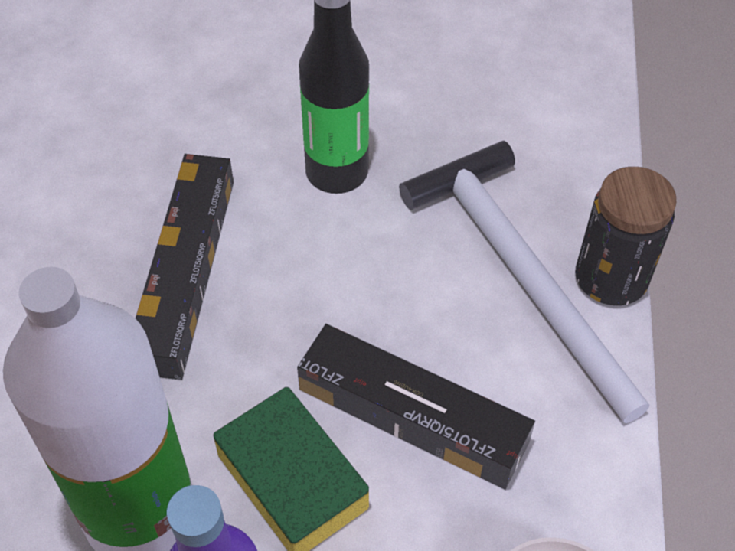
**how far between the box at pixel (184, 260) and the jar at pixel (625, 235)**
36.8 cm

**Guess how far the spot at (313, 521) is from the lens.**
82.2 cm

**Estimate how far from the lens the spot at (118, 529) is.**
78.0 cm

